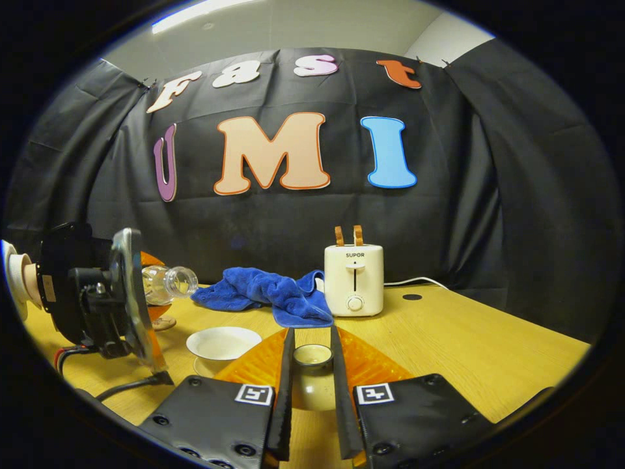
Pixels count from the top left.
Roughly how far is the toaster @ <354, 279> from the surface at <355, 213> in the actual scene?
I get 31.2cm.
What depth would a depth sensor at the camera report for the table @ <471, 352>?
Roughly 19.5cm from the viewpoint.
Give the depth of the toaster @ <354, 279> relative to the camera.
I'd estimate 42.0cm.
